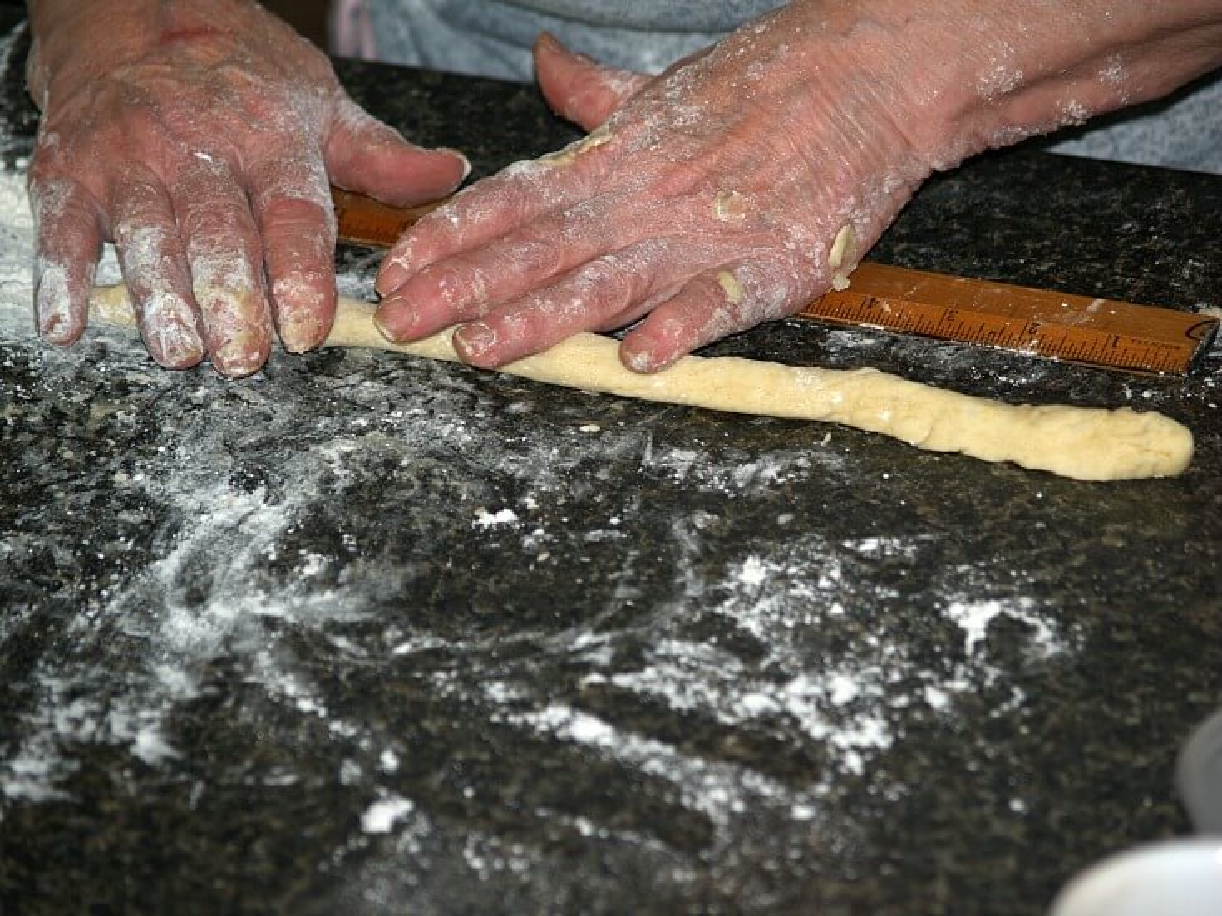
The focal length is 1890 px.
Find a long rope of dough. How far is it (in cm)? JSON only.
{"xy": [823, 401], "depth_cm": 49.9}
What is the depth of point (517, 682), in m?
0.440
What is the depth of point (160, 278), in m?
0.519
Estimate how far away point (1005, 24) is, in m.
0.529
